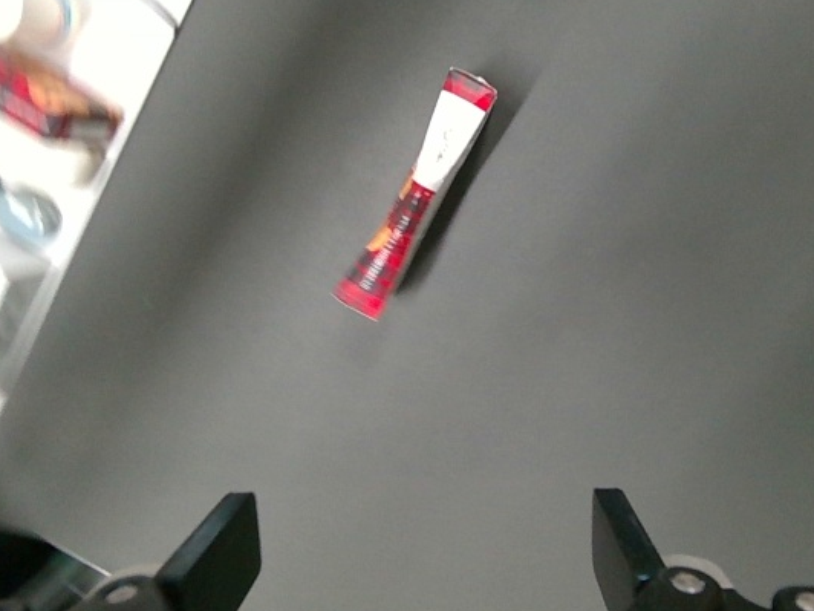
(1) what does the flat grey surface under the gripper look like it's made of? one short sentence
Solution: I can't tell for sure, but it looks like a smooth, matte sheet material.
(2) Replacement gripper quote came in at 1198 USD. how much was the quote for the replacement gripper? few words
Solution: 1198 USD
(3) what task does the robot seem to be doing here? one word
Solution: Grasping
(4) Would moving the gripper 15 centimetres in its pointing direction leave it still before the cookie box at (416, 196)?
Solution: Yes.
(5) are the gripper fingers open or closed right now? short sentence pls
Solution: The gripper fingers are wide open.
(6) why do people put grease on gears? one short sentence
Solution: Grease cuts friction and wear between the gear teeth.
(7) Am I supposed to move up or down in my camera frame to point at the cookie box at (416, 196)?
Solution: Up.
